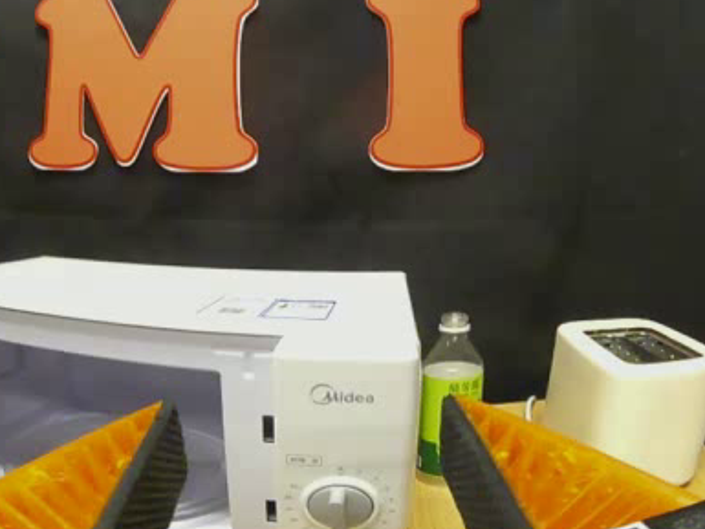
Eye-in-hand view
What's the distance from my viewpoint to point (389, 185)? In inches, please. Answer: 29.8
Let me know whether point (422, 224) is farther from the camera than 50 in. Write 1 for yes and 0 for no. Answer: 0
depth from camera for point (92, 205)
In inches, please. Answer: 30.1
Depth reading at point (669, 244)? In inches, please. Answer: 30.0
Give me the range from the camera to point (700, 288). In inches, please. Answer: 30.2
